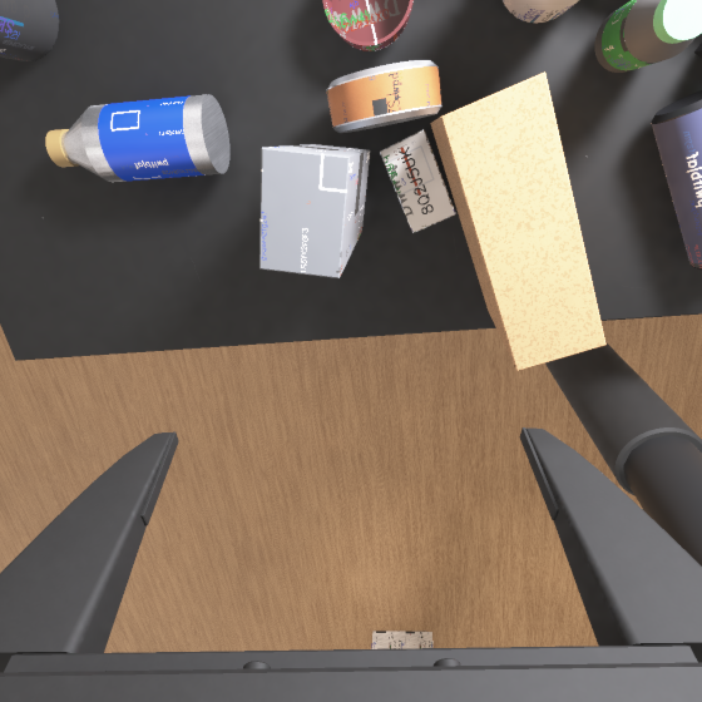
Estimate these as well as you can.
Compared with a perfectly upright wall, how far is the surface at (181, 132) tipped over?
84 deg
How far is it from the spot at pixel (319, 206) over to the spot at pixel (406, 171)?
155 millimetres
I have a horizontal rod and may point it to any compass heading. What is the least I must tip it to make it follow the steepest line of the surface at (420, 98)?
39 deg
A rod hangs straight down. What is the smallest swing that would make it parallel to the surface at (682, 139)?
44 deg
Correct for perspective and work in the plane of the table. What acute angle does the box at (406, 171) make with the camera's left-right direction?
65 deg
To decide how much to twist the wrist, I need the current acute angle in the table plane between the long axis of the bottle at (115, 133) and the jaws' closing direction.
4 deg
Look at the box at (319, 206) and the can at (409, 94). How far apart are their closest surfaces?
11 millimetres
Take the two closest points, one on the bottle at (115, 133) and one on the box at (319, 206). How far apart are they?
72 millimetres
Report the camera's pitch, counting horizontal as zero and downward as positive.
66 deg
